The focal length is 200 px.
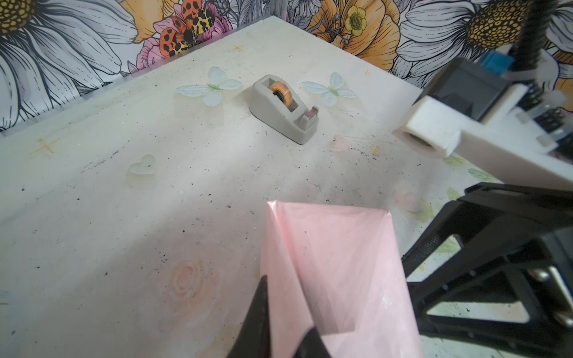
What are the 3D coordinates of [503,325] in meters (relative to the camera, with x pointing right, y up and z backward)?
(0.119, -0.076, -0.107)

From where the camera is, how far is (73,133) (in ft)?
0.962

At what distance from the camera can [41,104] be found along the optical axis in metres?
0.321

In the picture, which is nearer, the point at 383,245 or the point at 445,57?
the point at 383,245

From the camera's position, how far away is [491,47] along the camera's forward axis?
0.418 metres

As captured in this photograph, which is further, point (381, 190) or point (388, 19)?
point (388, 19)

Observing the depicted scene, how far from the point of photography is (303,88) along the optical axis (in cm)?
41.6

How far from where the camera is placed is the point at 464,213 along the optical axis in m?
0.140

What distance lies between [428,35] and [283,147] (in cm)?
44.8

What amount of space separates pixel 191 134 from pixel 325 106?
0.248 metres

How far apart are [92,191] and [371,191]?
0.374 metres

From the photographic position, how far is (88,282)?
203 mm

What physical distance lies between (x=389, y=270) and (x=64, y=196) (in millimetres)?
348

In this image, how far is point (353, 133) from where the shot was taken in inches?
14.30

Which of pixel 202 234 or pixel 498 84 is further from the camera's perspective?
pixel 202 234

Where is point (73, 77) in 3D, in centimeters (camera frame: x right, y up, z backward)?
(-34.3, 14.8, -33.5)

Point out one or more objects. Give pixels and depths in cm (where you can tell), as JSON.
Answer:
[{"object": "paper", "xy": [340, 263]}, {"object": "grey tape dispenser", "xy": [285, 108], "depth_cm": 31.9}]

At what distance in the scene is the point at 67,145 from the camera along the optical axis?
28.3 centimetres
